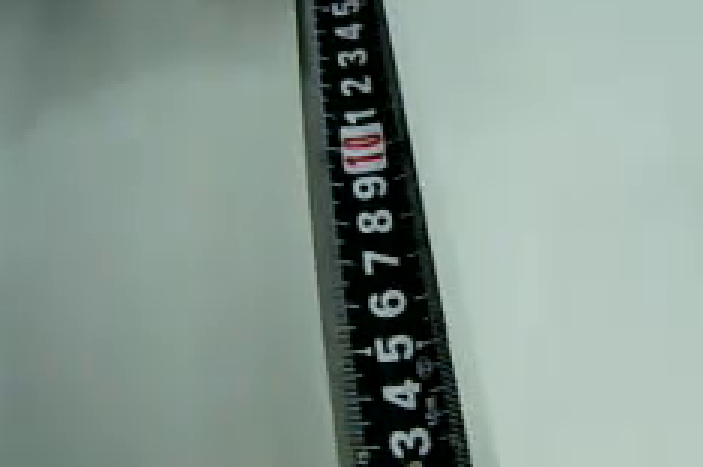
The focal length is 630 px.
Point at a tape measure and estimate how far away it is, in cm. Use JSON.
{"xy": [390, 366], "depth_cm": 12.4}
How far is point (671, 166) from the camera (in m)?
0.152
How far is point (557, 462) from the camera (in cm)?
12.6
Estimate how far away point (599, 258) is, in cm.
14.3
